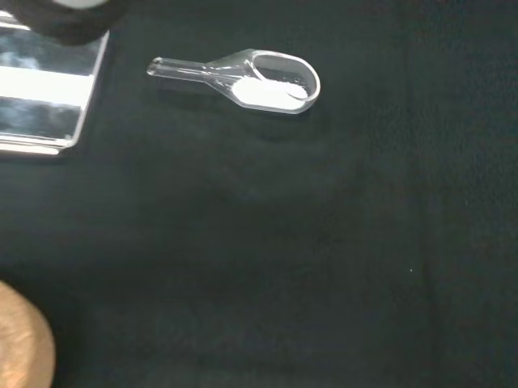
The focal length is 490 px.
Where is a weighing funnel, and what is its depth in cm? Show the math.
Position in the image: (260, 80)
Opposite edges: (150, 64), (320, 88)
Size in pixels = √((320 - 150)² + (88 - 64)²) = 172 px
Physical size ≈ 11.2 cm
Depth = focal length × physical size / size in pixels = 490 × 11.2 / 172 = 31.9 cm
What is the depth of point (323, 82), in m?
0.33
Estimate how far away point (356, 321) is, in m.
0.26
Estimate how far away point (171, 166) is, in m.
0.29
